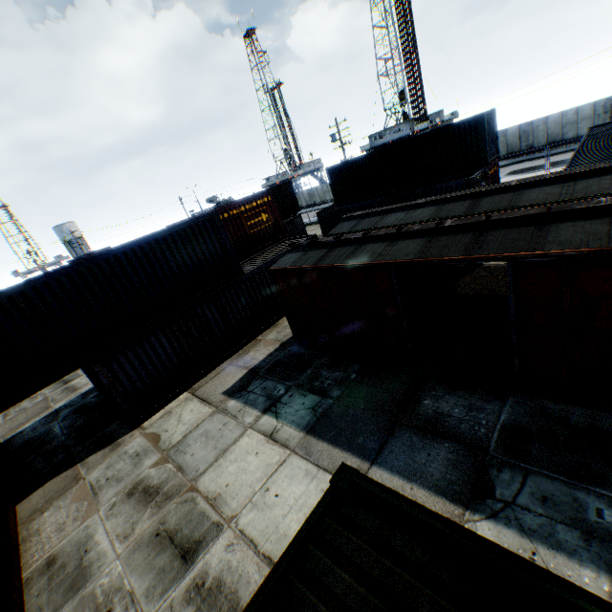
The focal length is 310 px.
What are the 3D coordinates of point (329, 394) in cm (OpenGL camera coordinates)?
(73, -275, -950)

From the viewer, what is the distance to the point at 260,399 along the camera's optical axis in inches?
410

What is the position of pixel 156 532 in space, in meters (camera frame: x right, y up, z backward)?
(-3.51, -5.30, -7.17)

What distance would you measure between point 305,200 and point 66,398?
51.1 meters

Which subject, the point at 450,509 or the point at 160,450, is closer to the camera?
the point at 450,509

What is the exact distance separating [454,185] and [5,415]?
28.1 m

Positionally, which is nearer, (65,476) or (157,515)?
(157,515)

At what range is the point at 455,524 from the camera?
278 centimetres

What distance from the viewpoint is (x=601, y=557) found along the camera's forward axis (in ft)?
14.6

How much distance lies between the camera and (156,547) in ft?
22.4

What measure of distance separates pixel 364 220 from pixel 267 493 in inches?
413

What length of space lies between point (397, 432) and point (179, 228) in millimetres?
10434

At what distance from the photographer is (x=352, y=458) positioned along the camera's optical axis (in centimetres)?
723

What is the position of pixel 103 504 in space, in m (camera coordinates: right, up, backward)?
(-5.59, -5.49, -8.46)

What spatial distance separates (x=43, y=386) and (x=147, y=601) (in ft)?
22.3

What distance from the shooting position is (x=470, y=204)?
994 centimetres

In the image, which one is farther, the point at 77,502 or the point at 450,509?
the point at 77,502

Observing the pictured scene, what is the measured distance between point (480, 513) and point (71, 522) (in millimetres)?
10083

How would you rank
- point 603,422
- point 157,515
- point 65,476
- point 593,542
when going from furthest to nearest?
point 65,476 > point 157,515 > point 603,422 > point 593,542

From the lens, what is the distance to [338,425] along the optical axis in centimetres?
828

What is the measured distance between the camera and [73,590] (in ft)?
21.5

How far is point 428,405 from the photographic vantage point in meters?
7.88

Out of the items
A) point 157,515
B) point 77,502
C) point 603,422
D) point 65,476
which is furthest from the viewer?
point 65,476
